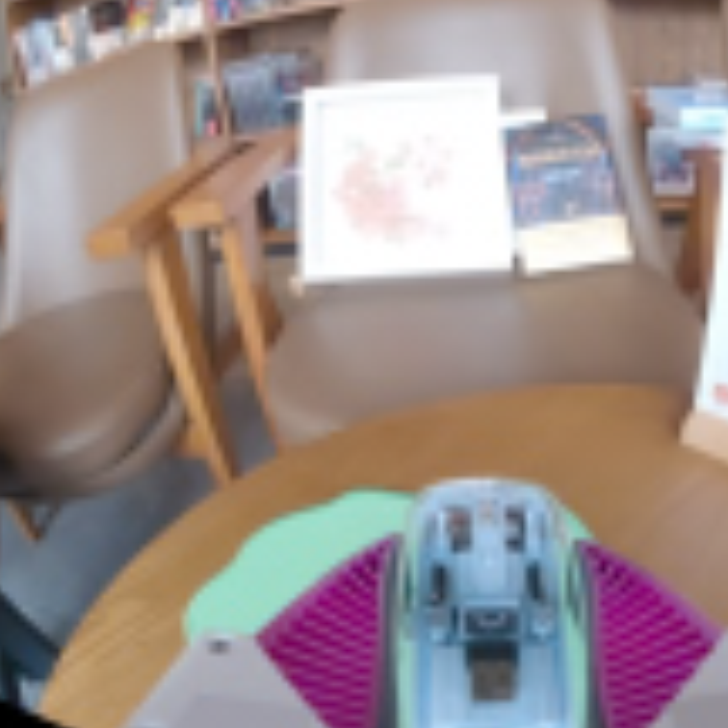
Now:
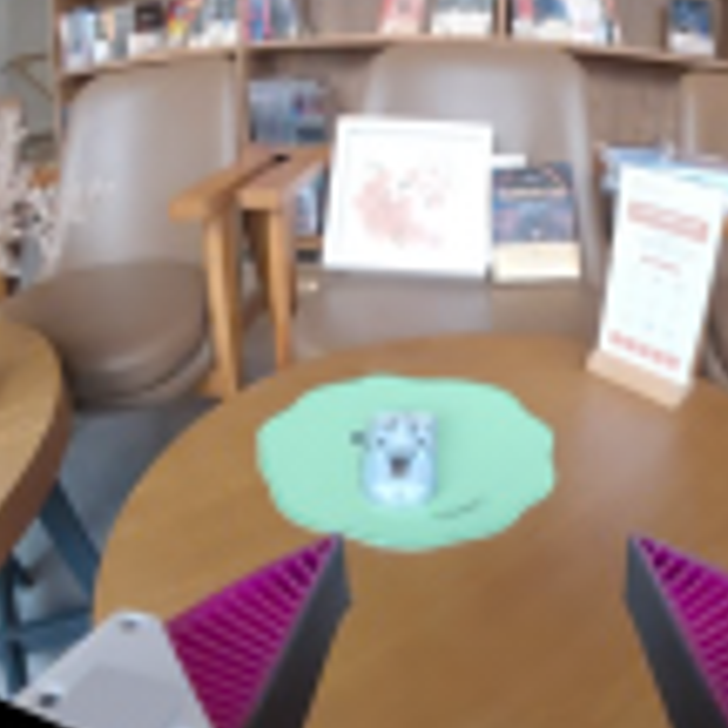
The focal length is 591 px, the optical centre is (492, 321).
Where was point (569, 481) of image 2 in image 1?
hidden
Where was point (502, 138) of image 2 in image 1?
[511, 90]
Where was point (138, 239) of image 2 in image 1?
[96, 271]
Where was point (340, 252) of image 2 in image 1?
[323, 260]
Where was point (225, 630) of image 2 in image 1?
on the gripper
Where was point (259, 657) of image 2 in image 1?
on the gripper
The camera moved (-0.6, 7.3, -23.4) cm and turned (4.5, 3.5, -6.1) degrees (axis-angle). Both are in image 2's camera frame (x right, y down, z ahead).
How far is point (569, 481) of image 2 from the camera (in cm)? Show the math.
In image 1: hidden, so can't triangulate
Depth by eye ≈ 46.8 cm
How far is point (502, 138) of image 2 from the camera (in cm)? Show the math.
In image 1: (511, 90)
Lens distortion: too large to triangulate
Depth by eye ≈ 110.7 cm
